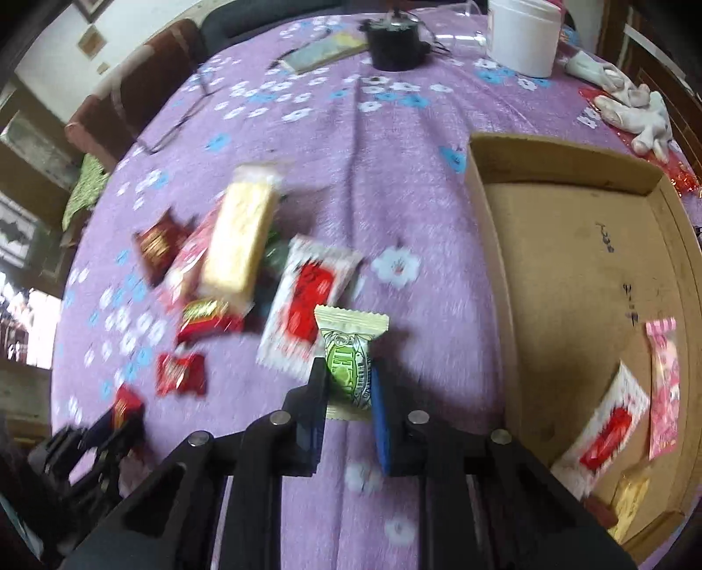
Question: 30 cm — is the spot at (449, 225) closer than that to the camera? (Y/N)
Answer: Y

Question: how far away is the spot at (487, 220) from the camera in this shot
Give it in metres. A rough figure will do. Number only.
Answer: 0.11

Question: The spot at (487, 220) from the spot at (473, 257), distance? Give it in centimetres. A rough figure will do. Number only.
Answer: 3

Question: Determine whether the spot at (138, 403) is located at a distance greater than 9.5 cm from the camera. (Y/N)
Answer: Y

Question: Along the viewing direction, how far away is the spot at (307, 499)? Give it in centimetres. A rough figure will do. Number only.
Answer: 12

